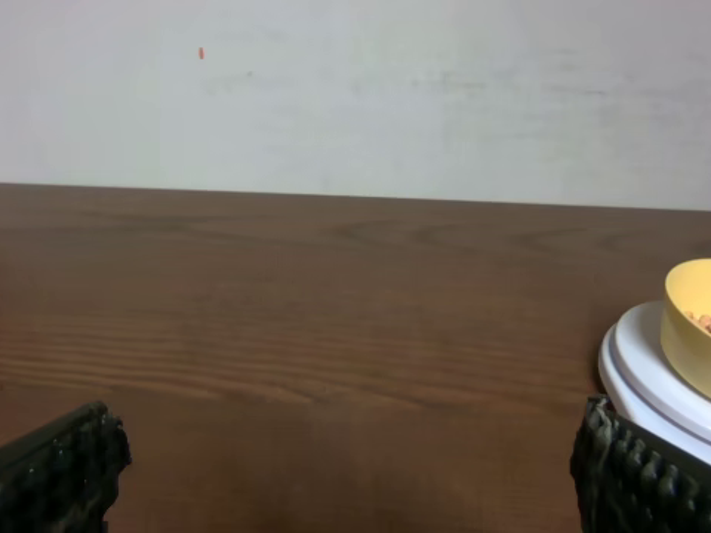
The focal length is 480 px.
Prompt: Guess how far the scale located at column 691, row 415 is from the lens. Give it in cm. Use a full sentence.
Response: In camera coordinates, the scale located at column 691, row 415 has a depth of 27.2 cm.

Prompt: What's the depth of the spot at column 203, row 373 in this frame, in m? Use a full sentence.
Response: Relative to the camera, the spot at column 203, row 373 sits at a depth of 0.333 m.

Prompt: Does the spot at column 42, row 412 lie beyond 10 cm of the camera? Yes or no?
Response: yes

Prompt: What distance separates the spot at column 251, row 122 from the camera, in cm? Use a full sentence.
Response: The spot at column 251, row 122 sits 58.0 cm from the camera.

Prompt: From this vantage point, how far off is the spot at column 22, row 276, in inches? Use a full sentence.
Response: The distance between the lens and the spot at column 22, row 276 is 17.0 in.

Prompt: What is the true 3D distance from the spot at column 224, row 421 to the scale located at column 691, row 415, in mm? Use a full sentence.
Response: The spot at column 224, row 421 and the scale located at column 691, row 415 sit about 275 mm from each other.

